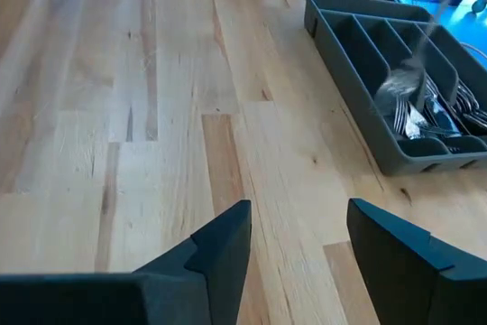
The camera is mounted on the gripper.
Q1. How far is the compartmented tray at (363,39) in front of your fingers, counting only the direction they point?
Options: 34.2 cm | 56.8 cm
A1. 34.2 cm

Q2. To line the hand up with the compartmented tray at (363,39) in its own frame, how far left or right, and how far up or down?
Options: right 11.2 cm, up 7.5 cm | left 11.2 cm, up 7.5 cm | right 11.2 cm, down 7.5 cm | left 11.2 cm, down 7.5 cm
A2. right 11.2 cm, up 7.5 cm

